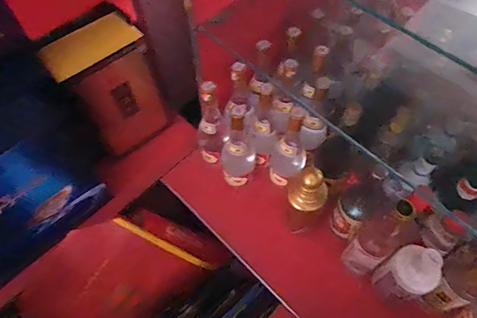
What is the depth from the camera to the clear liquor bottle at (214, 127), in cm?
77.3
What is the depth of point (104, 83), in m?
0.729
